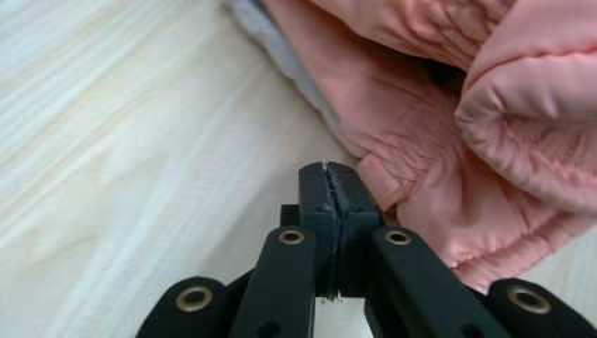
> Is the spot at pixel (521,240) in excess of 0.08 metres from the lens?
yes
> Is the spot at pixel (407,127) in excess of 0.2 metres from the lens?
no
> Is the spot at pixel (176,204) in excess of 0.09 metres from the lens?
yes
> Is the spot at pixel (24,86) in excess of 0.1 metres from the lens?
yes
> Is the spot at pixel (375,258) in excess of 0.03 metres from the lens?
yes
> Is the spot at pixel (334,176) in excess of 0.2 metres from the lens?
no
